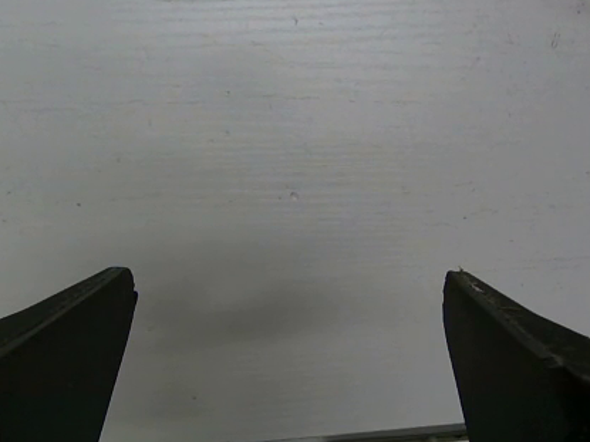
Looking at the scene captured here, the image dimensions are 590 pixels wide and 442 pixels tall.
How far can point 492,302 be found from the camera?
11.5cm

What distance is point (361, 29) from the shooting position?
24.9 centimetres

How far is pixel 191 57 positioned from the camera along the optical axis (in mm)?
245

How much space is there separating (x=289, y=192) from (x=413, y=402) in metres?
0.135

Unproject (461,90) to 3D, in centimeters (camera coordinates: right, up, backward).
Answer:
(7.8, 6.2, -26.1)

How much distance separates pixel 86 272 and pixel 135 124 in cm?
7.4

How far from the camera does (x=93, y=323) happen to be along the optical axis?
125 mm

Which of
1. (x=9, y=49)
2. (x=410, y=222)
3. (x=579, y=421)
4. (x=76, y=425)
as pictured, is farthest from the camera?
(x=410, y=222)

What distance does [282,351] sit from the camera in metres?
0.285

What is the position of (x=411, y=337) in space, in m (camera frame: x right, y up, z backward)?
(0.061, -0.061, -0.291)

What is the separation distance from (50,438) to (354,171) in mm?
188

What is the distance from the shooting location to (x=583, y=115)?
0.886 ft

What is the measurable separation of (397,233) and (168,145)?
0.117m

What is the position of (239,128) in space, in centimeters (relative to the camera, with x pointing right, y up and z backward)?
(-2.5, 4.2, -25.5)

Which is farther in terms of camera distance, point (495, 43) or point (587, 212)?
point (587, 212)

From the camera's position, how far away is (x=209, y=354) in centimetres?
28.2

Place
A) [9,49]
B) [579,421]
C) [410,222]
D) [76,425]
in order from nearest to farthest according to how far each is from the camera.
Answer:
[579,421] → [76,425] → [9,49] → [410,222]

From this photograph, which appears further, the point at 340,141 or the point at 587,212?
the point at 587,212

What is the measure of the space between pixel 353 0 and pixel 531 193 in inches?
5.08

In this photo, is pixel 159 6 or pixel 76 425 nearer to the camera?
pixel 76 425

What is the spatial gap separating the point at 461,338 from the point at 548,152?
0.177m

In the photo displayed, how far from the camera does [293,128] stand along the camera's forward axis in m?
0.257

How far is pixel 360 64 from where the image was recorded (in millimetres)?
253
